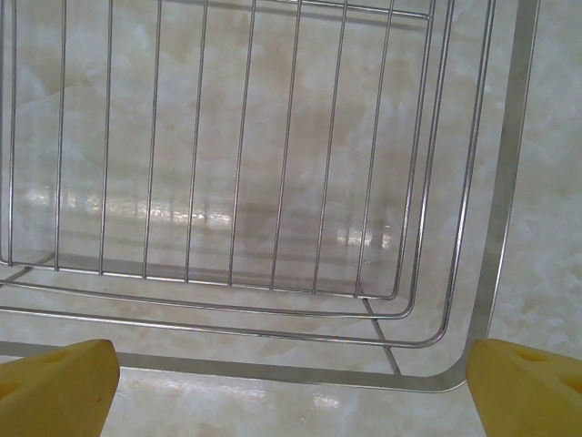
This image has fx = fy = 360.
quick q: the point at (x=62, y=132) under 550 mm from the cam? (Y/N)
Y.
From where this photo was taken, how far away is the point at (x=143, y=59)?
257 mm.
how far is the point at (x=145, y=86) from the point at (x=143, y=59) in real life
19 mm.
Depth to the point at (x=127, y=363), please.
170 mm.
